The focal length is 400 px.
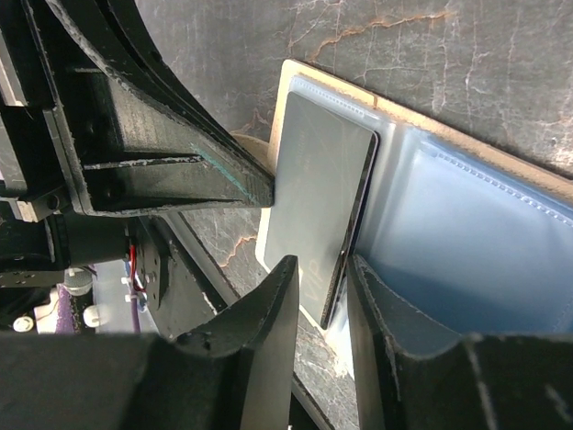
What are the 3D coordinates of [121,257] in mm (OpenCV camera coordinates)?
(-164, 43, 415)

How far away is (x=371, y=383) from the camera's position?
0.070 m

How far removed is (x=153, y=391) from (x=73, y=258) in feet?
1.290

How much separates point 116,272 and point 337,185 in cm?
50.4

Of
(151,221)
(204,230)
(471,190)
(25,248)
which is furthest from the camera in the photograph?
(151,221)

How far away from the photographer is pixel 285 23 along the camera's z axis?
17.4 cm

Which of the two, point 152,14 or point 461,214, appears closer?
point 461,214

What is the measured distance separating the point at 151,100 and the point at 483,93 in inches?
4.87

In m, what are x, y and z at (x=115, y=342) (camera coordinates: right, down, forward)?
(-0.014, 0.011, 0.035)

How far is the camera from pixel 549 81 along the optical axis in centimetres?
8.7

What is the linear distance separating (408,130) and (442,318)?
0.058m

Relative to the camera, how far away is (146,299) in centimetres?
44.1

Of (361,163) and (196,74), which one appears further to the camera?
(196,74)

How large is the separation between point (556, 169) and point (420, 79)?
4.9cm

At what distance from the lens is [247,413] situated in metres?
0.059

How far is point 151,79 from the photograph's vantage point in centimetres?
17.1

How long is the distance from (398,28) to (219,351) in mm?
109

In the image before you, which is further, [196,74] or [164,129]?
[196,74]

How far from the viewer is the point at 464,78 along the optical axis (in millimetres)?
106

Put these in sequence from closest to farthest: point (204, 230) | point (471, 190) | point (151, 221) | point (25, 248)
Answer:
point (471, 190) → point (204, 230) → point (25, 248) → point (151, 221)

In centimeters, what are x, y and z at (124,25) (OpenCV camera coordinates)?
(-6.7, -8.0, 17.3)

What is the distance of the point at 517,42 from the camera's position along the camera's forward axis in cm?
9.3

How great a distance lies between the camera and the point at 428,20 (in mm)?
113
